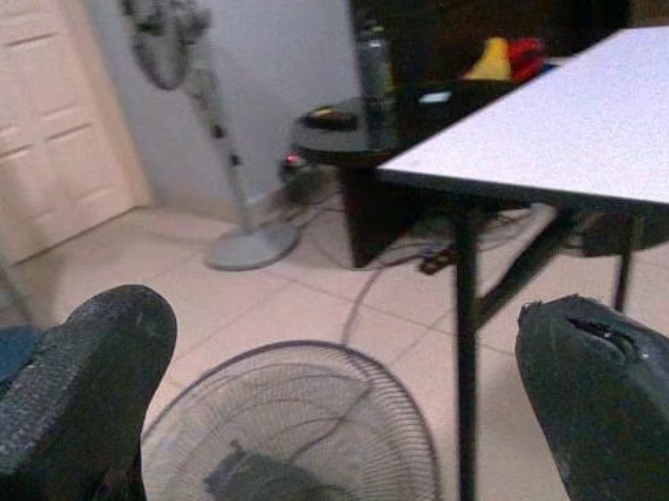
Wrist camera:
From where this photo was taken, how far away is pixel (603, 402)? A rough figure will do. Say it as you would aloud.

Eight centimetres

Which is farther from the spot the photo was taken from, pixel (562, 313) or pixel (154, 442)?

Pixel (154, 442)

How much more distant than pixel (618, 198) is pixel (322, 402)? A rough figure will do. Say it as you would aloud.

Eighteen centimetres

